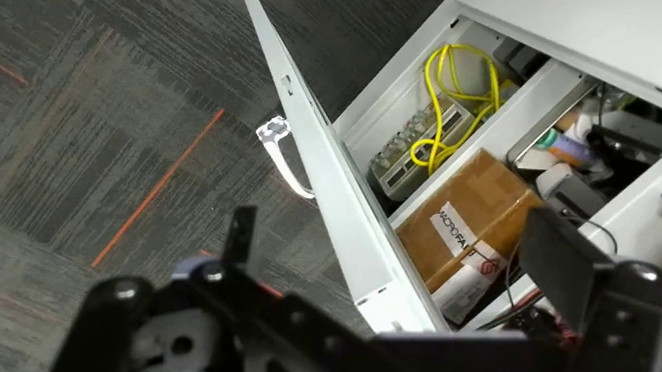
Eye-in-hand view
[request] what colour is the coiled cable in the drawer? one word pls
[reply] Yellow
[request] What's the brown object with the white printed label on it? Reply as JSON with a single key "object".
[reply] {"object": "cardboard box"}
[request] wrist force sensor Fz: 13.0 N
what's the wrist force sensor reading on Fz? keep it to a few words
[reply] 13.0 N
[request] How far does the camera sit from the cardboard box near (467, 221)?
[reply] Roughly 94.8 cm.
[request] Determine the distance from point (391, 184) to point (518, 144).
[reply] Just about 34.5 cm.
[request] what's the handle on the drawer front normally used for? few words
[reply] Pulling the drawer open
